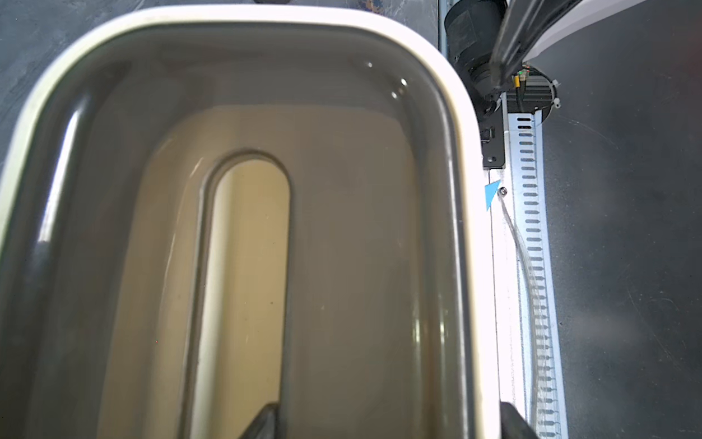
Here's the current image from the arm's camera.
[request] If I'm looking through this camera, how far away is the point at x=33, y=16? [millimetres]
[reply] 608 millimetres.
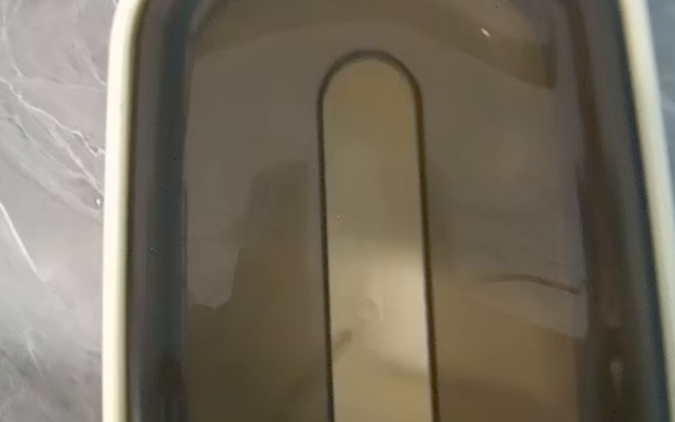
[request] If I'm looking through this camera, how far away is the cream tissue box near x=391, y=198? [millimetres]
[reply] 133 millimetres.
